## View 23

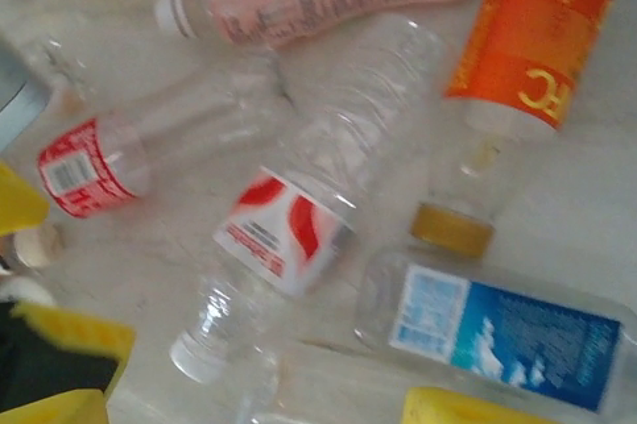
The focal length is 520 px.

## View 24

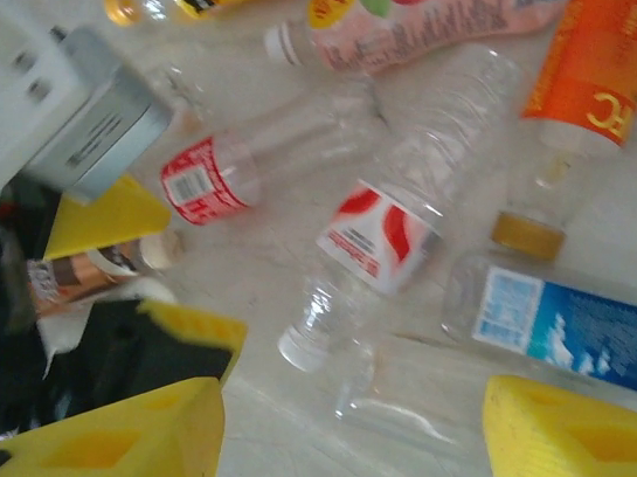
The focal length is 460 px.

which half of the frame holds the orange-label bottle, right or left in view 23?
Right
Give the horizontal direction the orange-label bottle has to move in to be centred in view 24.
Left
